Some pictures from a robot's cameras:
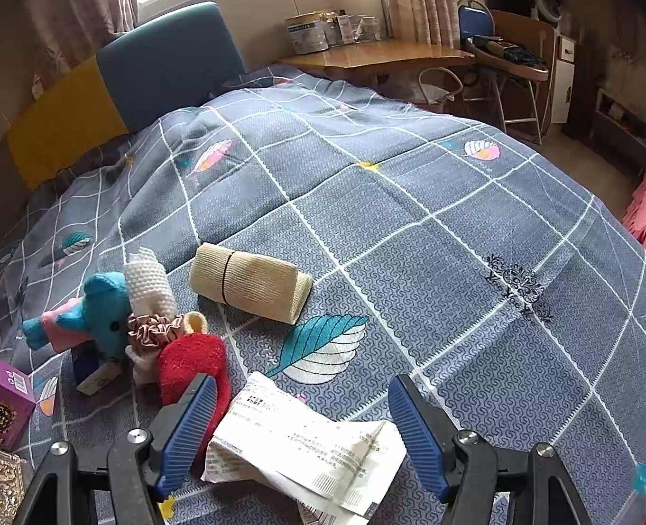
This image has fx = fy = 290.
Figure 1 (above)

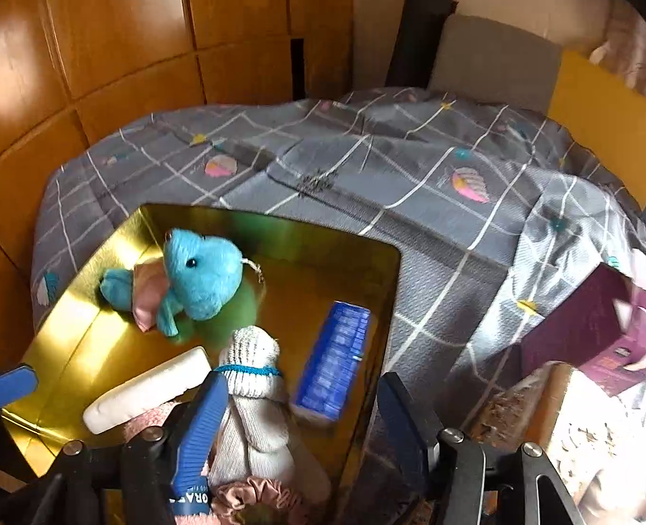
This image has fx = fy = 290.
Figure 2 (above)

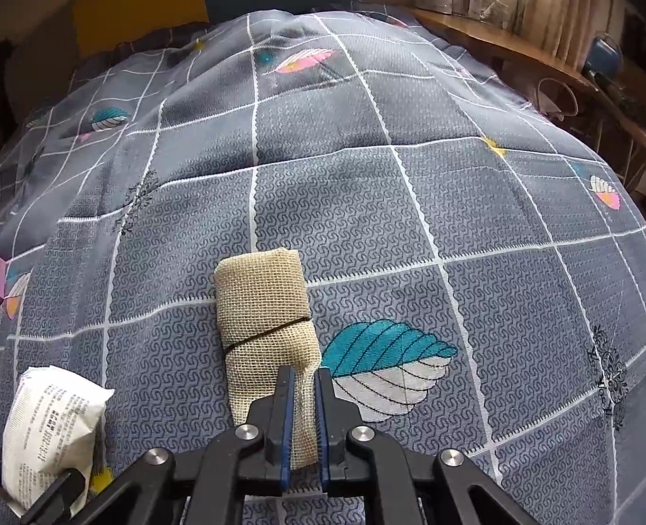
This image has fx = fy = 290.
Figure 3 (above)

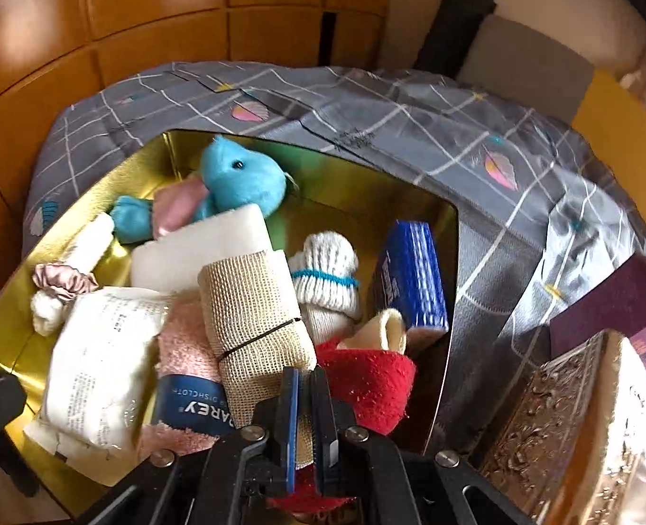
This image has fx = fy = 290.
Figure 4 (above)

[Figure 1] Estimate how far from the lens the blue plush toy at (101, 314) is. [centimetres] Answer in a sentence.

It's about 18.4 cm away.

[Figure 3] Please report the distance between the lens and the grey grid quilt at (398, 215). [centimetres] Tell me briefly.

18.0 cm.

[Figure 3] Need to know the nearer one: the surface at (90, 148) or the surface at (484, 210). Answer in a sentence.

The surface at (484, 210) is nearer.

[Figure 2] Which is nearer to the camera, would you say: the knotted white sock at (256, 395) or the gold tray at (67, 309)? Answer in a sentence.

That would be the knotted white sock.

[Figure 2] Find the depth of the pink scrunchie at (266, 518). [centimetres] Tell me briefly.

Roughly 12.2 cm from the viewpoint.

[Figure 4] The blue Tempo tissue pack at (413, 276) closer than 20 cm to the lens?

yes

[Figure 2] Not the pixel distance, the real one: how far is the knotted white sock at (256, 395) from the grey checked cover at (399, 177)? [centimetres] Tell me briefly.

~33.4 cm

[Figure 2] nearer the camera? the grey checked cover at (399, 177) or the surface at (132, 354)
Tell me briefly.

Should be the surface at (132, 354).

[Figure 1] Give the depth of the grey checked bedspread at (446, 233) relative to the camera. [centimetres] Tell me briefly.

Looks like 25.0 cm.

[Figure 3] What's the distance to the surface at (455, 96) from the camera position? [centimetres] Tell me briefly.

25.0 cm or so.

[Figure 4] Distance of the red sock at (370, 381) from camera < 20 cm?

yes

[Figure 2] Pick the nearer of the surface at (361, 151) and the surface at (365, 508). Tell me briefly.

Closer: the surface at (365, 508)

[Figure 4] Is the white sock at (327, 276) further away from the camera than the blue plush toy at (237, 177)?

no

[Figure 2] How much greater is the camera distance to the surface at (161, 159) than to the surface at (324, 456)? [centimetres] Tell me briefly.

Approximately 30.0 cm.

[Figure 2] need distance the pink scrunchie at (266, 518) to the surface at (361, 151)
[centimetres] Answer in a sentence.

The distance is about 42.7 cm.

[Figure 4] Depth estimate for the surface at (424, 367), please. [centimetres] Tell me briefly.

Estimated at 13.6 cm.

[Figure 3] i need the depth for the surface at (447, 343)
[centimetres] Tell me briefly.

13.6 cm from the camera.

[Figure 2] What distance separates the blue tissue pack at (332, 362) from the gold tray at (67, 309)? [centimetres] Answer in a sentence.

I get 25.5 cm.

